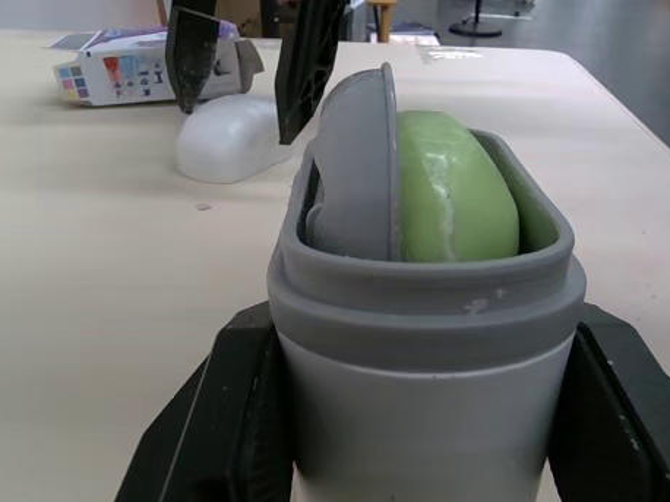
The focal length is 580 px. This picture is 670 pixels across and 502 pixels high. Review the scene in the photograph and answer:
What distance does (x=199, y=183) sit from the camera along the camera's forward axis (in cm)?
28.5

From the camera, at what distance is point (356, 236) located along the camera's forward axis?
0.07 metres

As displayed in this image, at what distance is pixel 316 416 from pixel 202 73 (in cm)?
24.6

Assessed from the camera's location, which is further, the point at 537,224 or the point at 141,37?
the point at 141,37

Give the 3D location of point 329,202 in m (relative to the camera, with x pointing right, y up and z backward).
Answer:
(-0.001, 0.006, -0.072)

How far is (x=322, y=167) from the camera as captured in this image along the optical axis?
0.245ft

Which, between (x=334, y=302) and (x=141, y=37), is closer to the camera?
(x=334, y=302)

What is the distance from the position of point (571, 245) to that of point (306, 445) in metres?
0.04

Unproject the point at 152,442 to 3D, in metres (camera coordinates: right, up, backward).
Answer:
(-0.020, -0.021, -0.063)

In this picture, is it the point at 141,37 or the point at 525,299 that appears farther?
the point at 141,37

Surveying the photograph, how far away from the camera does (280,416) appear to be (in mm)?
76

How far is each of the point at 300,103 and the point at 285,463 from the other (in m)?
0.21

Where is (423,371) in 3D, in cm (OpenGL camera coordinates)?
(1.0, -1.4, -6.4)

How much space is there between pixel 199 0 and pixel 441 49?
0.31 metres

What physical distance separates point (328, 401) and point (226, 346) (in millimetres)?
15

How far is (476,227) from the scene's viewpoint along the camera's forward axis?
70 mm

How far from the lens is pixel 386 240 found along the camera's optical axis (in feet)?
0.22

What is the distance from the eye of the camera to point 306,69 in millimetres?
258

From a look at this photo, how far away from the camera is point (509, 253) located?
7.4cm

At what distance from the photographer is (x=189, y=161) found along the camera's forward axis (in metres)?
0.28
